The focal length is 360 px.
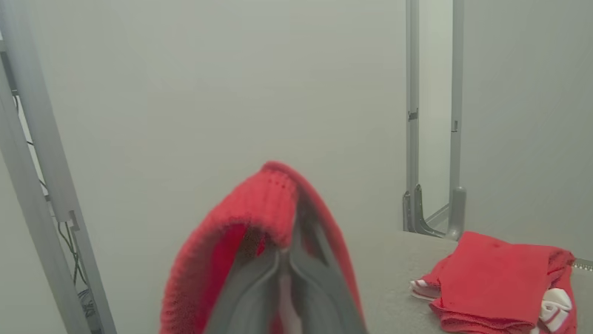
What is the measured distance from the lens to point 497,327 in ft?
1.212

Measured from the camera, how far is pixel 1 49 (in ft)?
1.510

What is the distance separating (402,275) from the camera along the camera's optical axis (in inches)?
20.71

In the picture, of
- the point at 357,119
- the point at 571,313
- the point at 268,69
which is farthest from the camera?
the point at 357,119

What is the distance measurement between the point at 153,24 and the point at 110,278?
1.412 ft

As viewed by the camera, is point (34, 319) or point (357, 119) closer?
point (34, 319)

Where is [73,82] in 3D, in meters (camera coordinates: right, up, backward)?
(-0.328, 0.124, -0.527)

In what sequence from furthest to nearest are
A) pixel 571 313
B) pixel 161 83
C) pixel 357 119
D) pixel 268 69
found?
pixel 357 119 > pixel 268 69 > pixel 161 83 > pixel 571 313

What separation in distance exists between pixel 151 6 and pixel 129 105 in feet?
0.550

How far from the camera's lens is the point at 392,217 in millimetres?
1246

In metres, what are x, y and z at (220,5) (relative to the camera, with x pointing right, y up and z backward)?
(-0.142, 0.302, -0.679)

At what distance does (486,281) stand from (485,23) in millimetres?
838

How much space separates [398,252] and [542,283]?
0.223 meters

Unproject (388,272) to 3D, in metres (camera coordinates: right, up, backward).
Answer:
(0.132, -0.153, -0.540)

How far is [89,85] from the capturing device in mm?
542

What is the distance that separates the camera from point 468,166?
3.808ft

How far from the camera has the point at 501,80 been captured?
1.030 m

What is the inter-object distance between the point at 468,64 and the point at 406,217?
541 mm

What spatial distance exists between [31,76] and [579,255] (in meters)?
1.332

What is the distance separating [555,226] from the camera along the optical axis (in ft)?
3.454

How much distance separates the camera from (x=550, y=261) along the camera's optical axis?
456 mm

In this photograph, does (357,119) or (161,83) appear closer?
(161,83)

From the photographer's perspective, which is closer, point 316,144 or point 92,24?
point 92,24
